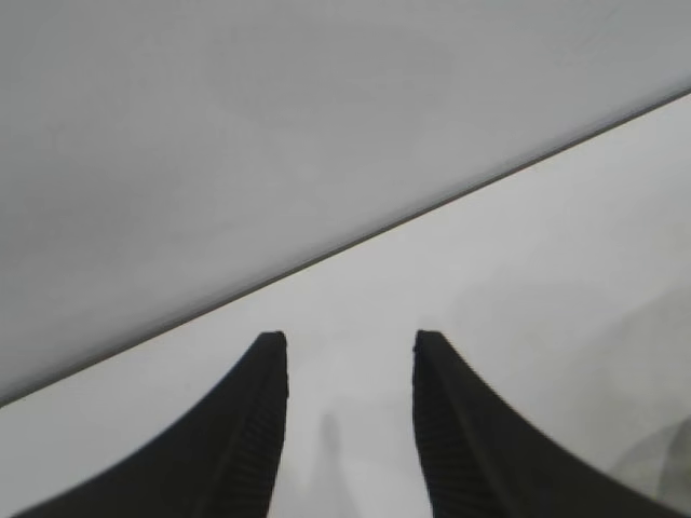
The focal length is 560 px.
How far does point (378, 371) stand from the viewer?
0.333 m

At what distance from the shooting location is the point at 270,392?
9.8 centimetres

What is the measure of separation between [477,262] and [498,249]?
0.019 m

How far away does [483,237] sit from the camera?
0.389 m

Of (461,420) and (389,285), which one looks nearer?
(461,420)

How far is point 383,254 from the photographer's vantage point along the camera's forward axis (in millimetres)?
378

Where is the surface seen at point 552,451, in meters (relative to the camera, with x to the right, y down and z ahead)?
(0.028, 0.029, 0.077)

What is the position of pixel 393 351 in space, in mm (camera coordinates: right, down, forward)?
(25, 65, 340)

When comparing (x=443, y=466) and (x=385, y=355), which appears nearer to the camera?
(x=443, y=466)

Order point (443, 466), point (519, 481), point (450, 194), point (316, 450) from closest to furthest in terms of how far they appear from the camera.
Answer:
point (519, 481)
point (443, 466)
point (316, 450)
point (450, 194)

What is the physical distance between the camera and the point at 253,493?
0.085 m

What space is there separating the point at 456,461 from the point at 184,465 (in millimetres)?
41

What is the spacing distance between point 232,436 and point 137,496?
0.058 ft

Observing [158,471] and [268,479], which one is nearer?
[158,471]

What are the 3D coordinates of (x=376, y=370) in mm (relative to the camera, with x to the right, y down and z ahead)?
(14, 75, 333)

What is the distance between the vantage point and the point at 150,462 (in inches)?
2.85

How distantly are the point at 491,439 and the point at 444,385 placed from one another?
1.7 cm

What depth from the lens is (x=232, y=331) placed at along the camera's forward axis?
345 mm

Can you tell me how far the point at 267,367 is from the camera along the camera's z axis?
3.98 inches

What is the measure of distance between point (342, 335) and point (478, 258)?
10.9 cm

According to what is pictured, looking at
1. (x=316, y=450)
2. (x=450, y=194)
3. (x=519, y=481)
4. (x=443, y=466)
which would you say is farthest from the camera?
(x=450, y=194)

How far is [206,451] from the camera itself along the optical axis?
2.96 inches

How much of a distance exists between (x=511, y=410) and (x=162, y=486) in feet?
0.175
